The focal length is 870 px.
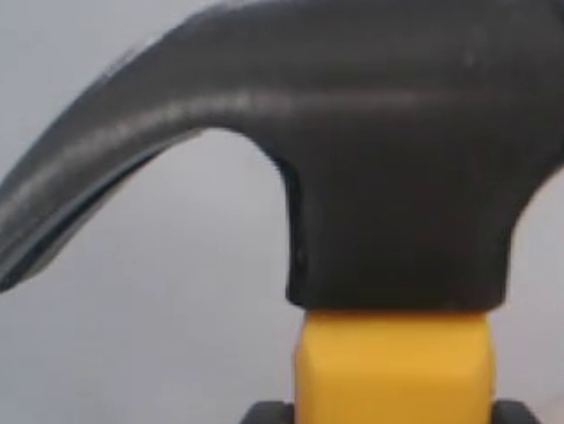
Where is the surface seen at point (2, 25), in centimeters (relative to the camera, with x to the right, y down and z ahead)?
(-21.6, -14.6, 72.2)

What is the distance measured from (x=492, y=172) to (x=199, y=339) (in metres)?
0.79

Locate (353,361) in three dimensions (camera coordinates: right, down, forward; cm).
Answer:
(0.8, 1.7, 9.9)

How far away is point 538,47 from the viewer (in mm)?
91

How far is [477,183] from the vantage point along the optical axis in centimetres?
9.5

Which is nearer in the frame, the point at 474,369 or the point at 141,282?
the point at 474,369

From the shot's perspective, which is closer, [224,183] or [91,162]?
[91,162]

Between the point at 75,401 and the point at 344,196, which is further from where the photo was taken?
the point at 75,401

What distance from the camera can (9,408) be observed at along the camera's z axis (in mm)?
1053

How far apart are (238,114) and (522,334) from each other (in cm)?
64.8

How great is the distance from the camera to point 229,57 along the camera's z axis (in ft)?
0.32

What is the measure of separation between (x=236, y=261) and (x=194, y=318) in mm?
99

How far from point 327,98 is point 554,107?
2.5 centimetres

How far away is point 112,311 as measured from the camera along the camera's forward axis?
88.2 centimetres

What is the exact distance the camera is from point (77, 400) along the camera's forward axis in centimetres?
99.7

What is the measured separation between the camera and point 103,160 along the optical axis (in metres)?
0.10

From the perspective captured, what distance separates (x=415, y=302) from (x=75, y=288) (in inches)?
31.95

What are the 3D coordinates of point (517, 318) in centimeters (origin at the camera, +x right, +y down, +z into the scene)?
(19.1, 8.7, 69.6)

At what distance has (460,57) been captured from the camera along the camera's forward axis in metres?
0.09

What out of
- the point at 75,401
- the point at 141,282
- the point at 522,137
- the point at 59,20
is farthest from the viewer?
the point at 75,401

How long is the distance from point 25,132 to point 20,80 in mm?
50

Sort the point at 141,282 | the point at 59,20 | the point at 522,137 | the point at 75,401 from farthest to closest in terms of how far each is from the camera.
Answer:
the point at 75,401
the point at 141,282
the point at 59,20
the point at 522,137

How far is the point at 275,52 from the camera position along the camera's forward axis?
0.316ft
